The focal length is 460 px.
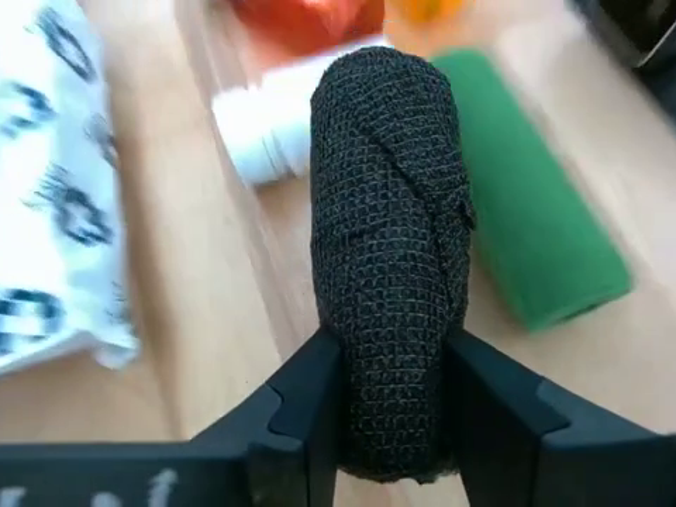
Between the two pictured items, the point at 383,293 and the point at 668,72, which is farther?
the point at 668,72

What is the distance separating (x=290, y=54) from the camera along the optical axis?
8.70 inches

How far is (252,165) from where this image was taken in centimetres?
17.2

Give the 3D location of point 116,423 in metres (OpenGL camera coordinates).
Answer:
(-0.081, -0.062, -0.165)

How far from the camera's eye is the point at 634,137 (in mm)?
184

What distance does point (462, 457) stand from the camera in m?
0.086

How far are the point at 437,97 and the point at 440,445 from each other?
0.079 meters

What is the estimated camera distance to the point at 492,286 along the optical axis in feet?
0.552

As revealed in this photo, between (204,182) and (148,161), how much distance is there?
31 mm

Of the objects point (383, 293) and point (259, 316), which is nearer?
point (383, 293)

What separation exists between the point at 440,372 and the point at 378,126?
0.057 meters

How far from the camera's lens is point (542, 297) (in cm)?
13.8

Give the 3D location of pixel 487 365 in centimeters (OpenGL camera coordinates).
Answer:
(2.7, -2.0, -8.0)

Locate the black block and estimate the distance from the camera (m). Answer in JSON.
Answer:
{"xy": [383, 240], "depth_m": 0.098}

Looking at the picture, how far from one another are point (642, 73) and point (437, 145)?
0.141m

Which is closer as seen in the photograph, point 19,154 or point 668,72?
point 19,154

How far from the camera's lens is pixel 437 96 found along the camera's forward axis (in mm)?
111

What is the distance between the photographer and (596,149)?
0.605 feet
